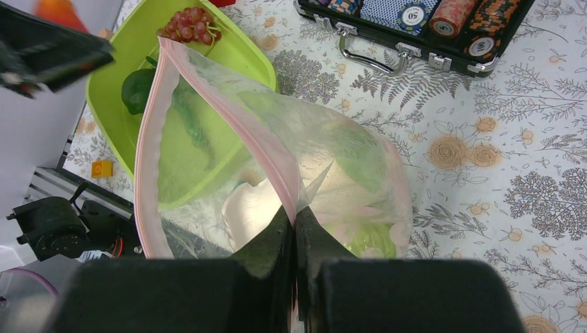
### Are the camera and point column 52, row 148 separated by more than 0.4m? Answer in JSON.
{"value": true}

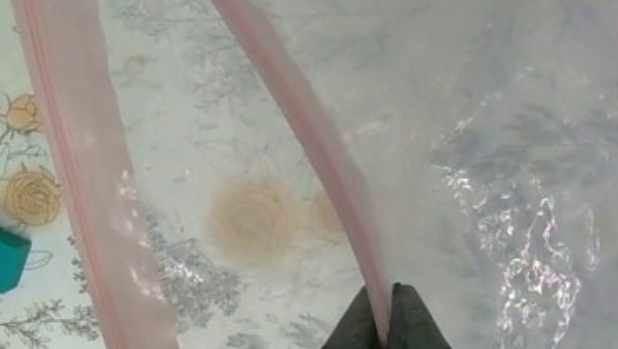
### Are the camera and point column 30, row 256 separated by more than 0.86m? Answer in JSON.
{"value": false}

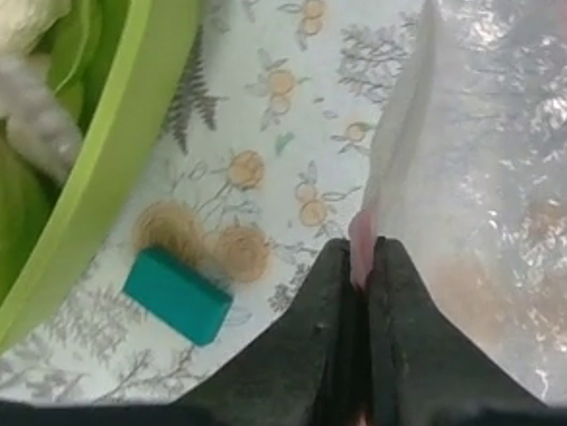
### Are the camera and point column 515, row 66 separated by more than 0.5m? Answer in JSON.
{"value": false}

